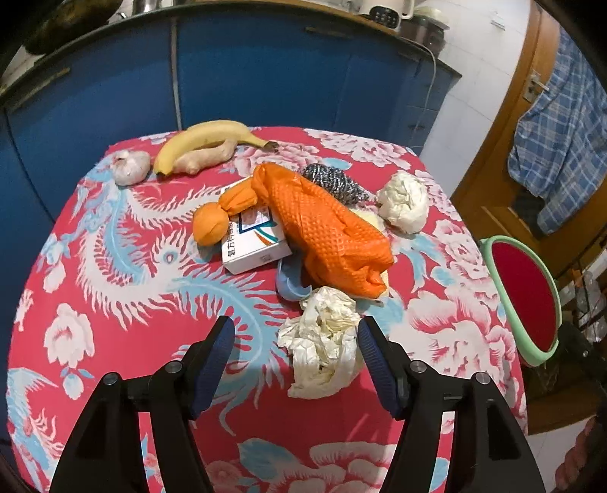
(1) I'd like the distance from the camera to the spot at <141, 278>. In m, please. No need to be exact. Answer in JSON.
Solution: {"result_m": 0.16}
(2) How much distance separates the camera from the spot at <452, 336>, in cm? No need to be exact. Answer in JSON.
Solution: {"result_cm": 17}
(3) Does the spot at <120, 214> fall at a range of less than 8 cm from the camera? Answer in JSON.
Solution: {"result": false}
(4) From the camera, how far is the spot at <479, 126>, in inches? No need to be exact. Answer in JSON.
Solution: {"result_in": 30}
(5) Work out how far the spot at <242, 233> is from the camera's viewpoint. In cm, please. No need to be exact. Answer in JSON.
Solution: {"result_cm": 17}
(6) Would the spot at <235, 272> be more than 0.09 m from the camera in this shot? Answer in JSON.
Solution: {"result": true}
